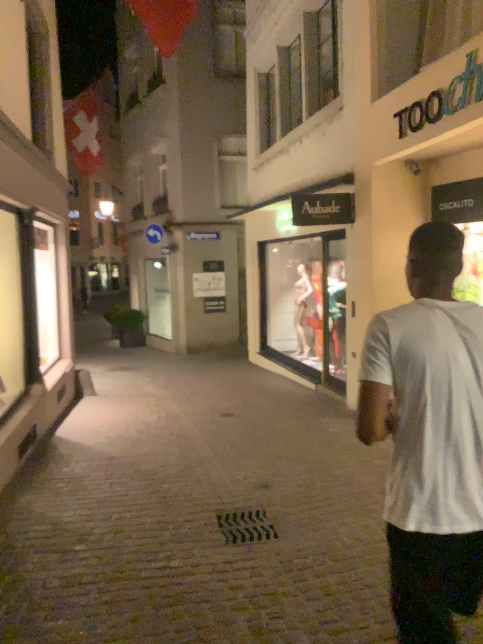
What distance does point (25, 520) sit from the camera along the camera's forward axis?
12.1ft

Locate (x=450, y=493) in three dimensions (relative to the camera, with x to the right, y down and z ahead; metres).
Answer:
(0.58, 0.49, 1.50)

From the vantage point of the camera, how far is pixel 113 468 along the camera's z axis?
15.5 feet

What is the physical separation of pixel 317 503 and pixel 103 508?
1543 mm

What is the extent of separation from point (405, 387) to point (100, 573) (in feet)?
7.53

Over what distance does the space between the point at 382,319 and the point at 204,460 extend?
3645 mm

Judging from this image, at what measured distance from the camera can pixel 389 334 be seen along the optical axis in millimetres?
1532

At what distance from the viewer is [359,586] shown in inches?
112

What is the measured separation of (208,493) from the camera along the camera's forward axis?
418 cm

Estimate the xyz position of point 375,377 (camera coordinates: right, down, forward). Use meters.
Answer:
(0.39, 0.18, 1.56)

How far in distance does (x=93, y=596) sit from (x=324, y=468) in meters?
2.35

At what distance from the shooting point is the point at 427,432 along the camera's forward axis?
1.50 m

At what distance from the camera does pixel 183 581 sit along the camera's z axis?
9.62ft

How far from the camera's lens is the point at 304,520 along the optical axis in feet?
12.0

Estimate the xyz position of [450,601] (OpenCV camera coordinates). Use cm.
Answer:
(67, 91, 173)

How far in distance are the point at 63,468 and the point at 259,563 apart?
2.31m

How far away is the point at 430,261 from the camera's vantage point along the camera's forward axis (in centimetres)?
162
